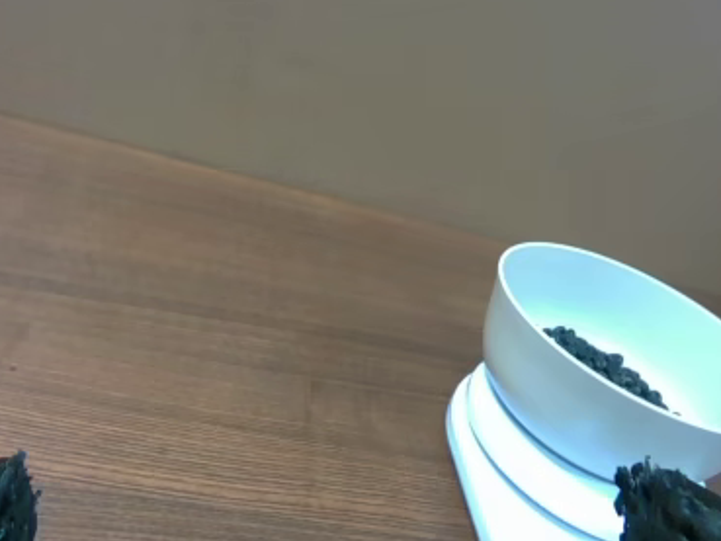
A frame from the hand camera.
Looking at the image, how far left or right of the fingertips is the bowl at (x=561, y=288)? 14.5 cm right
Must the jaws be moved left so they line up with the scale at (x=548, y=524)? no
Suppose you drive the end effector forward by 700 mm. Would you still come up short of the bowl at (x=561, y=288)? no
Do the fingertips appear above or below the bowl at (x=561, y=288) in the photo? below
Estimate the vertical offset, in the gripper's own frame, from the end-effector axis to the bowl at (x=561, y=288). 12.3 cm down
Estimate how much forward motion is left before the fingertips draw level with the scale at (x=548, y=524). 15.3 cm
